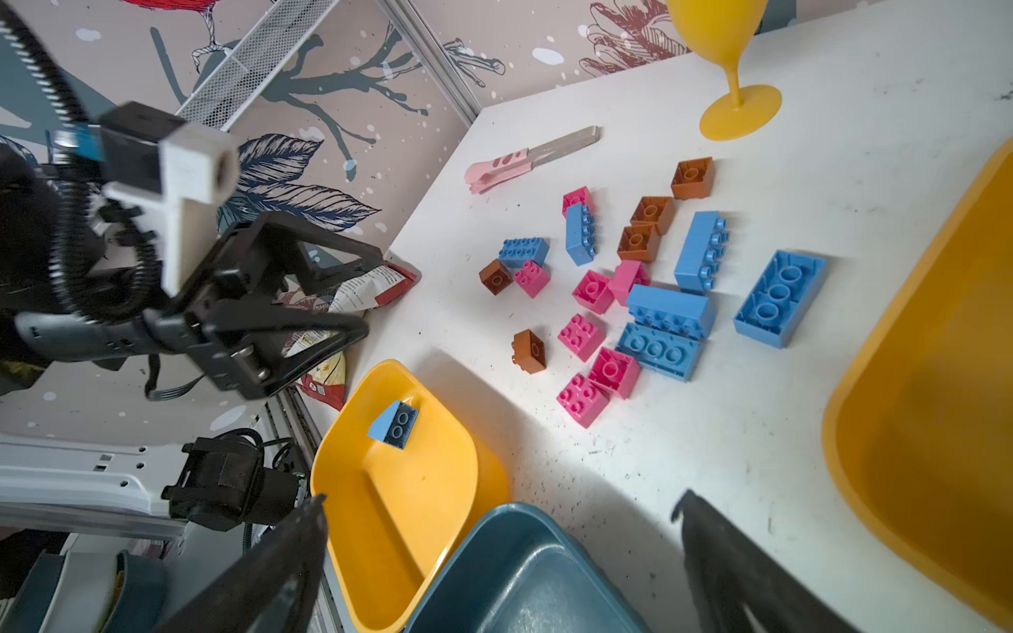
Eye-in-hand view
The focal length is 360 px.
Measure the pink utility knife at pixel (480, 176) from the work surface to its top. 3.8 centimetres
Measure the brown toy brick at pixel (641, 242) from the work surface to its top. 2.4 centimetres
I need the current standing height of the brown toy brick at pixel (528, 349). 3.1 centimetres
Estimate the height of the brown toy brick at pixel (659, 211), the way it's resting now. 2.2 centimetres
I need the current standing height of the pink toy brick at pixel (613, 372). 2.3 centimetres
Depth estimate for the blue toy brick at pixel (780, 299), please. 25.6 centimetres
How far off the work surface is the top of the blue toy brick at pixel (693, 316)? 3.2 centimetres
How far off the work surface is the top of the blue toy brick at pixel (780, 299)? 2.2 centimetres
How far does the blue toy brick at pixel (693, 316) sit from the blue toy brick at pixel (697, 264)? 4.7 centimetres
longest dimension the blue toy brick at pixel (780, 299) 7.0 centimetres
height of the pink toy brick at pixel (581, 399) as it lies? 2.3 centimetres
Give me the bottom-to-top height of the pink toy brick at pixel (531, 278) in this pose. 2.3 centimetres
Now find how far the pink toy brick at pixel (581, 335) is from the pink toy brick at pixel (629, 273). 7.1 centimetres
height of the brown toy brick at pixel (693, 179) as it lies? 2.3 centimetres
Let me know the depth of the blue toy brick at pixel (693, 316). 27.7 centimetres
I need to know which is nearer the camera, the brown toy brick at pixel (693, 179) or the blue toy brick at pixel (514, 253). the brown toy brick
